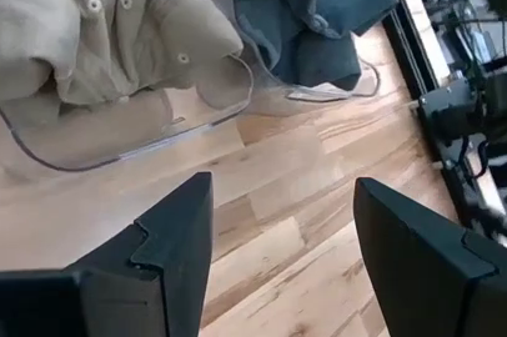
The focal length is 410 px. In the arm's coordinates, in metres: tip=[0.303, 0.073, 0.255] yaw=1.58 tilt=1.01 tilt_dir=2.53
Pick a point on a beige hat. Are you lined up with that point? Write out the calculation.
Beige hat: pixel (73, 13)
Where the gripper would land if lowered straight down: (31, 262)
Offset right in the image ~ -0.035 m (measured parallel to the ground, though from here the point appears right of the landing spot)
Offset up in the image ~ 0.127 m
Image right, in the arm's axes = (cos(yaw), sin(yaw)) = (cos(1.58), sin(1.58)) = (-0.009, 1.000)
Image up, in the arm's axes = (-sin(yaw), cos(yaw)) = (-1.000, -0.009)
Move = offset right * image right + offset up * image up = -0.035 * (-0.009, 1.000) + 0.127 * (-1.000, -0.009) = (-0.127, -0.036) m
Goal = tip + move = (0.303, 0.073) + (-0.127, -0.036) = (0.176, 0.037) m
Length of the move = sqrt((-0.127)**2 + (-0.036)**2) = 0.132 m
Lined up (within 0.02 m)? 0.132 >= 0.02, so no
